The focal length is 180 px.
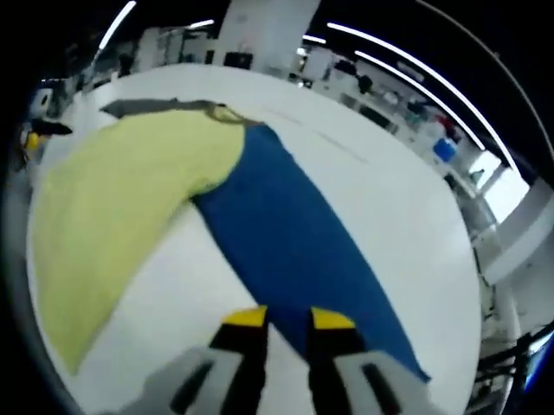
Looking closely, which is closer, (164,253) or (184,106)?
(164,253)

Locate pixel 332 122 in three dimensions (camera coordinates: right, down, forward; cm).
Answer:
(14.4, -30.3, 47.0)

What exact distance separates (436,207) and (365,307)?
430 millimetres

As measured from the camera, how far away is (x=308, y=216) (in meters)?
0.191

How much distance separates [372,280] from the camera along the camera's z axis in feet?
0.544

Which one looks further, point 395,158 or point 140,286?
point 395,158

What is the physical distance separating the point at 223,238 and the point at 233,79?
81.4 centimetres

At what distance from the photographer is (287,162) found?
9.55 inches

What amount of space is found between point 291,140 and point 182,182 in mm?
207

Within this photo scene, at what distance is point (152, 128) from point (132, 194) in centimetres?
16.7

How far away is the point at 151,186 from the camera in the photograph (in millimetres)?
153

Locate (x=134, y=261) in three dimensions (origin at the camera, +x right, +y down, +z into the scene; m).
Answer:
(-0.120, 0.031, 0.106)

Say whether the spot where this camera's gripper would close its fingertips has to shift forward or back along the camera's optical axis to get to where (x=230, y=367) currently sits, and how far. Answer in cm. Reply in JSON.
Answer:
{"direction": "back", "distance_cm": 7.8}

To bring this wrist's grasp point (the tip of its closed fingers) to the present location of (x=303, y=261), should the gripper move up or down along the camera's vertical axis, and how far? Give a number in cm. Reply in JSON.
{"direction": "up", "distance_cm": 2.2}

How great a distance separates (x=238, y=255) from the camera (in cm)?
14.3

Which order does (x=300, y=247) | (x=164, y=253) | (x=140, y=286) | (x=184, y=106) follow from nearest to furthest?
(x=140, y=286)
(x=164, y=253)
(x=300, y=247)
(x=184, y=106)

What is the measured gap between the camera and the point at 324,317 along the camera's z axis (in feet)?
0.306

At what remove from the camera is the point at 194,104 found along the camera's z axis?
307mm

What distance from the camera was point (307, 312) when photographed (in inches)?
5.11

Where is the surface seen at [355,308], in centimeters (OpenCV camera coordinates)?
(6.3, 7.6, 14.1)

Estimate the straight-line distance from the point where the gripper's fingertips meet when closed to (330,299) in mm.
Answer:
32

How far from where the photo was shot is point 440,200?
425 millimetres

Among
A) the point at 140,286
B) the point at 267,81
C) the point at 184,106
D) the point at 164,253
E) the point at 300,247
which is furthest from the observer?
the point at 267,81

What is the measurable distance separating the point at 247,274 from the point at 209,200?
83mm

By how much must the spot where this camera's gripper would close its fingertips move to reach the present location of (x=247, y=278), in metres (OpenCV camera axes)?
(-0.040, -0.012, 0.006)

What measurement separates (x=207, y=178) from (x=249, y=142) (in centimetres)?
10.3
